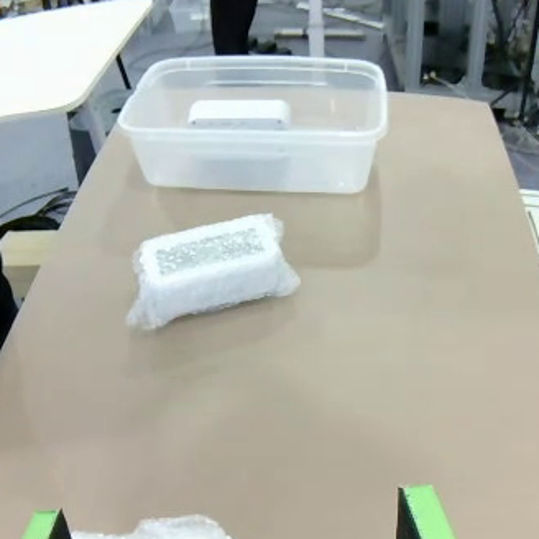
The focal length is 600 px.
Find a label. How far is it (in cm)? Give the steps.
Position in the image: (206, 248)
Opposite edges: (156, 263), (259, 239)
Apparent size = sqrt((259 - 156)^2 + (263 - 239)^2) = 106 px
Real size: about 10.8 cm
Distance = focal length * real size / apparent size = 600 * 10.8 / 106 = 61.1 cm
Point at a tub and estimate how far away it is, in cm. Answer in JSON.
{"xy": [252, 158], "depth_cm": 69.4}
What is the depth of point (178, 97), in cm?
82.3
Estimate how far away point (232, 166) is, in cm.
71.4
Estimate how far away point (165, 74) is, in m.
0.80
